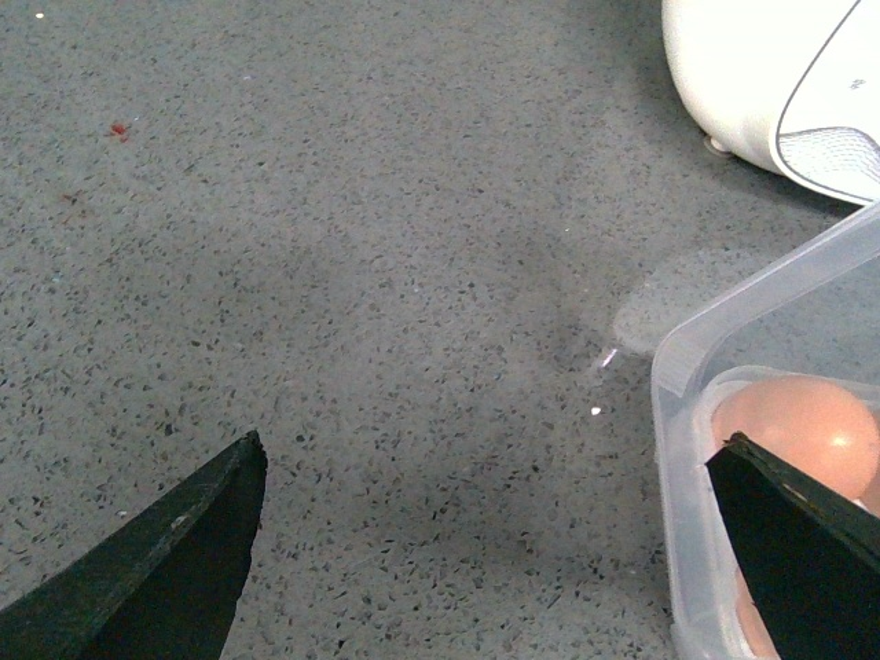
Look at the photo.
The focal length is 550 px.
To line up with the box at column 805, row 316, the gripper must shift right.
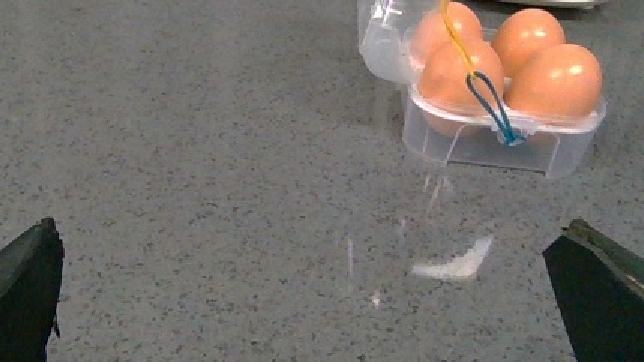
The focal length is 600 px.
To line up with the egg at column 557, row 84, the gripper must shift right.
